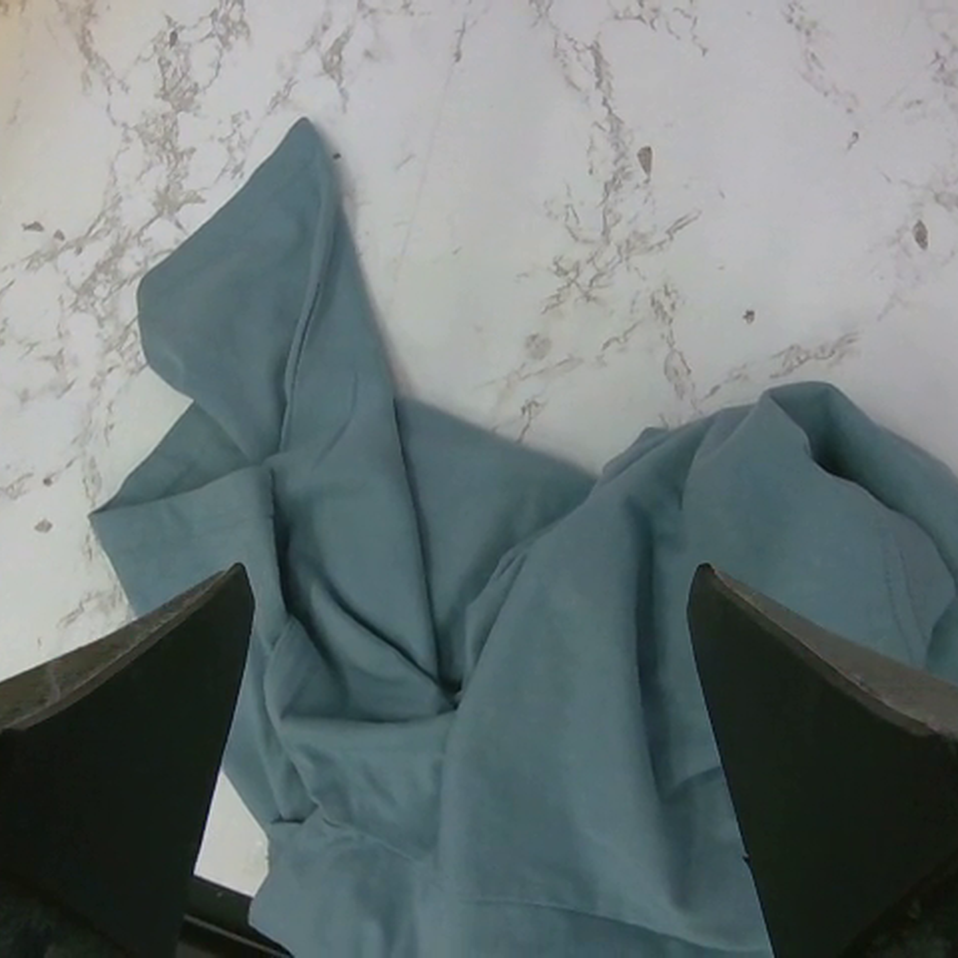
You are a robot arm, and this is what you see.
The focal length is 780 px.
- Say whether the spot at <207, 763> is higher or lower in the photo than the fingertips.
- lower
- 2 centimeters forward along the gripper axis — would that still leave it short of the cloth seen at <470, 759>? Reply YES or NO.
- YES
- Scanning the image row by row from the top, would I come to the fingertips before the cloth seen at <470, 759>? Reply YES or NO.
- YES
